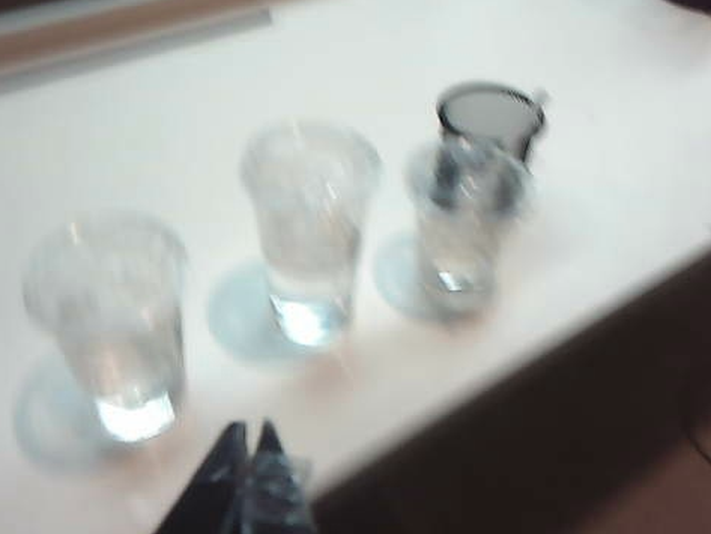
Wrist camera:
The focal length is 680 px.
Operator: Tell me how far the end effector's fingertips are from the cup at 102,279. (Unit: inches) Leave out the unit.
Robot: 13.3
